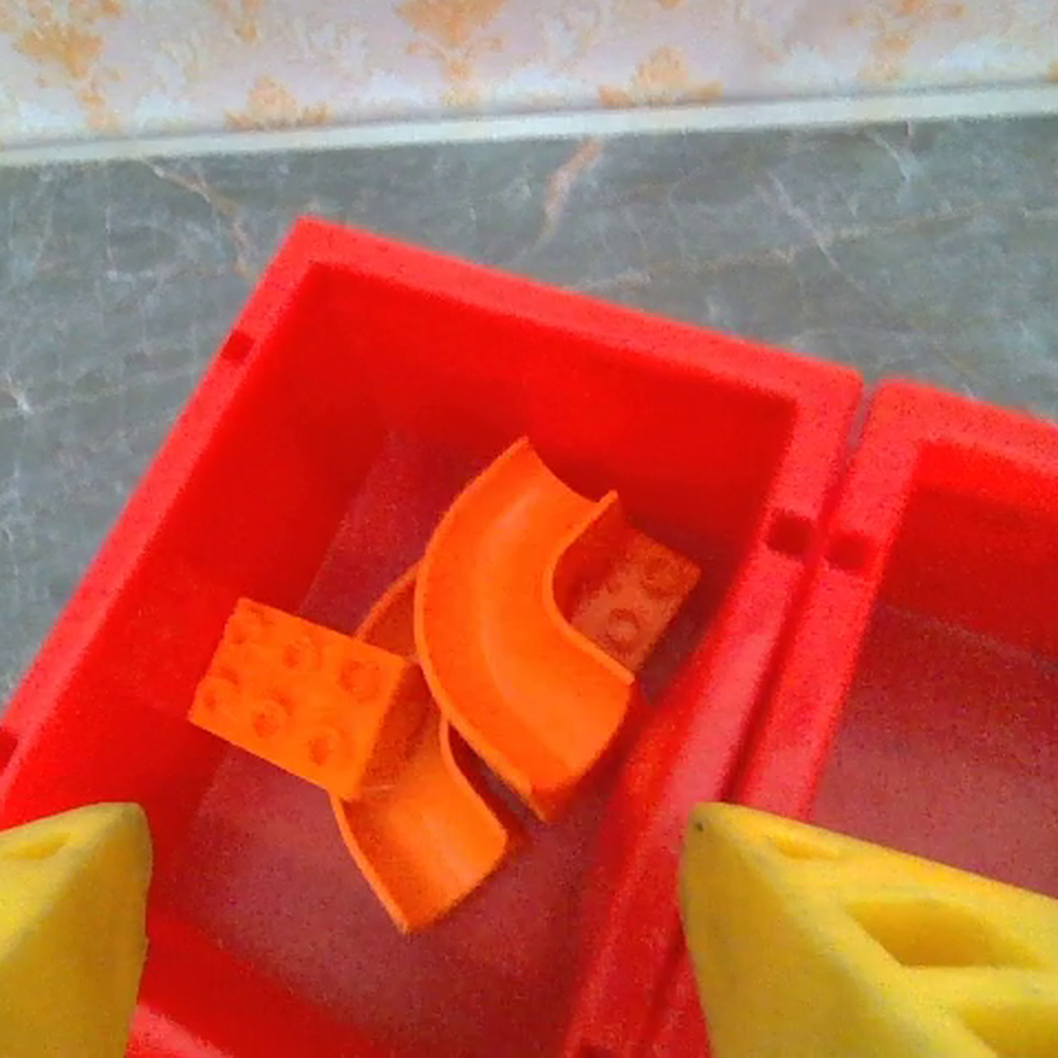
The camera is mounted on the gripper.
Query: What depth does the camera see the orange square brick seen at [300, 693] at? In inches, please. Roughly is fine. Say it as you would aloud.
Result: seven inches
